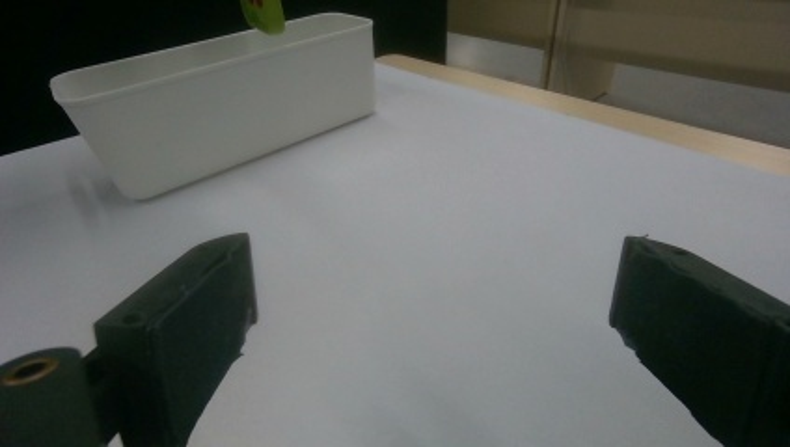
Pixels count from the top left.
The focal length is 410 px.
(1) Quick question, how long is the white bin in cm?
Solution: 25.6 centimetres
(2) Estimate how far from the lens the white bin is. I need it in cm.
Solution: 32.7 centimetres
